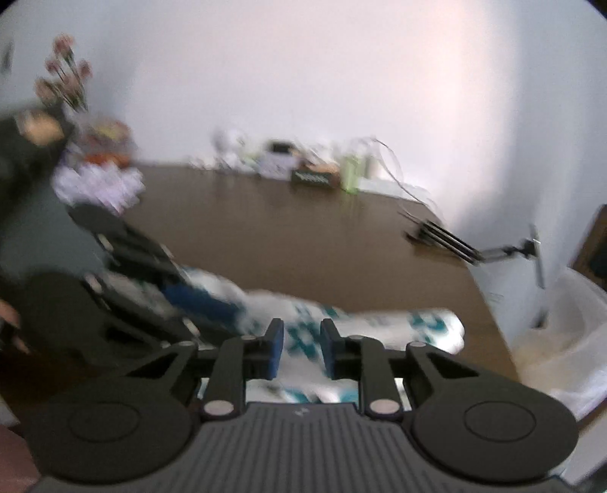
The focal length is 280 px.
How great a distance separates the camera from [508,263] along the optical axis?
64.8cm

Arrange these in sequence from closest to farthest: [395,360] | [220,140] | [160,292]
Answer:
[395,360], [160,292], [220,140]

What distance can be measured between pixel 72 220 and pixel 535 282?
996mm

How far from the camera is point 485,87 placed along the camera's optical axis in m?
0.49

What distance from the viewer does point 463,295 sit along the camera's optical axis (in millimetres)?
296

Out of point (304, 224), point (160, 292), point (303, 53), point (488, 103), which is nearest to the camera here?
point (160, 292)

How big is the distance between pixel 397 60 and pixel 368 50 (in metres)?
0.08

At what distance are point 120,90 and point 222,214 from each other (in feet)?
2.76

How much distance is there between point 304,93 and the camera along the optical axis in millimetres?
648

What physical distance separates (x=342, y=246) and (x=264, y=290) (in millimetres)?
147

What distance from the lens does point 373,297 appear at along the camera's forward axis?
28.1 cm

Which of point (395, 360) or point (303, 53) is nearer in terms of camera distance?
point (395, 360)

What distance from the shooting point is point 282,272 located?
0.31 metres

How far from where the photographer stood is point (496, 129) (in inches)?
20.89

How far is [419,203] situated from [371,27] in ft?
1.55

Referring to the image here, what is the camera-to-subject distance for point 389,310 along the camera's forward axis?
265 mm

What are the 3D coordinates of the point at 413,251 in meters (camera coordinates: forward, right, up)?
(0.391, 0.160, 0.008)

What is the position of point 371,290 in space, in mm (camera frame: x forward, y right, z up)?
(292, 71, -36)

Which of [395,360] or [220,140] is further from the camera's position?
[220,140]

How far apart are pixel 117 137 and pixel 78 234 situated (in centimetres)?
88.1

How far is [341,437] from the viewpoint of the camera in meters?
0.04

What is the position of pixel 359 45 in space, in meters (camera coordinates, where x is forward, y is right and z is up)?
(0.549, 0.138, 0.528)

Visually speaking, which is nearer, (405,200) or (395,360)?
(395,360)
